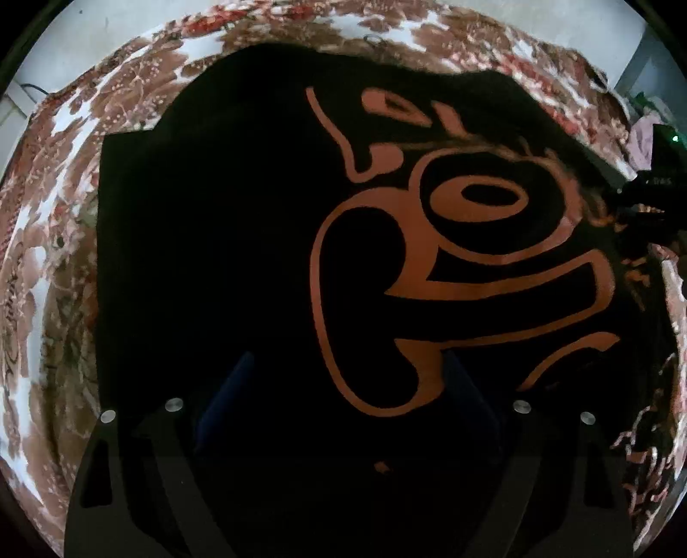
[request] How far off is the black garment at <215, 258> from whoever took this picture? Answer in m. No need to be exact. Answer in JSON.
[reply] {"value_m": 0.13}
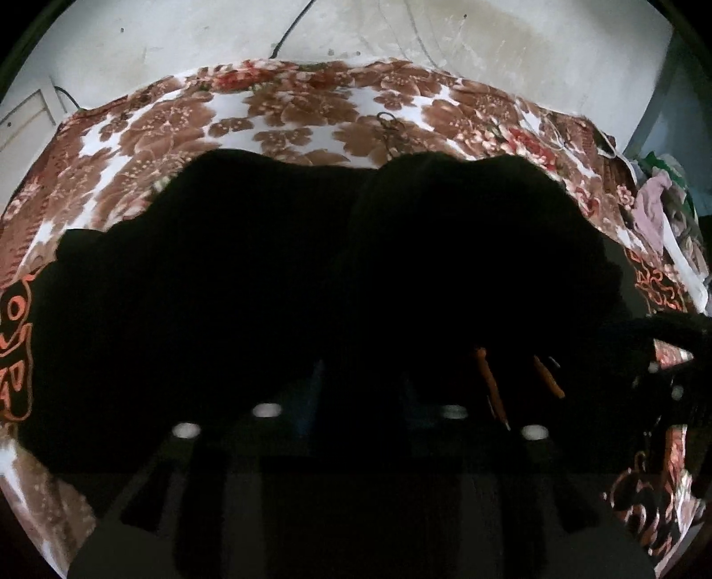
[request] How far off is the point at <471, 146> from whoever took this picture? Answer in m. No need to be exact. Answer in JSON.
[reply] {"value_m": 0.43}
